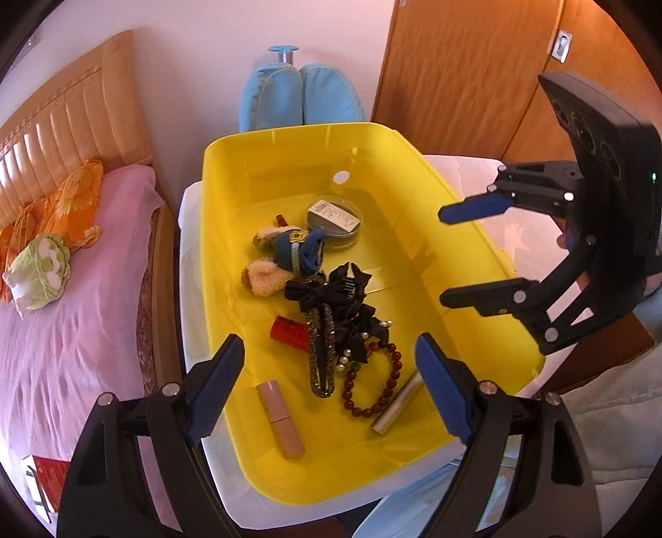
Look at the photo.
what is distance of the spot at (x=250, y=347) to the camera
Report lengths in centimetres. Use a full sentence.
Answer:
The range from the camera to the spot at (x=250, y=347) is 23.6 centimeters.
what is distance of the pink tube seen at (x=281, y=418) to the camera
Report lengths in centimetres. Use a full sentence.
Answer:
The range from the camera to the pink tube seen at (x=281, y=418) is 18.8 centimeters.
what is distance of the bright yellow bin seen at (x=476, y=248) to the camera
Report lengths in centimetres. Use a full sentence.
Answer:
The range from the camera to the bright yellow bin seen at (x=476, y=248) is 20.2 centimeters.
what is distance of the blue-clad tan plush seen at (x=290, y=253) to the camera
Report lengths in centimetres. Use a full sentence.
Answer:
The range from the camera to the blue-clad tan plush seen at (x=290, y=253) is 24.8 centimeters.
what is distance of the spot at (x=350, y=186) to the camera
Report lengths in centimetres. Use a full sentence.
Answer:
The range from the camera to the spot at (x=350, y=186) is 37.2 centimeters.
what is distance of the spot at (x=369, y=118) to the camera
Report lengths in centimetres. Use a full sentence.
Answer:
The range from the camera to the spot at (x=369, y=118) is 112.6 centimeters.
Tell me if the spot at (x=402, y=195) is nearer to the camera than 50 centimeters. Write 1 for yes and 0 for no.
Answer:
1
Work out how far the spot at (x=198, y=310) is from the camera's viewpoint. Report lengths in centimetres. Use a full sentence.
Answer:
From where the picture was taken, the spot at (x=198, y=310) is about 25.5 centimeters away.
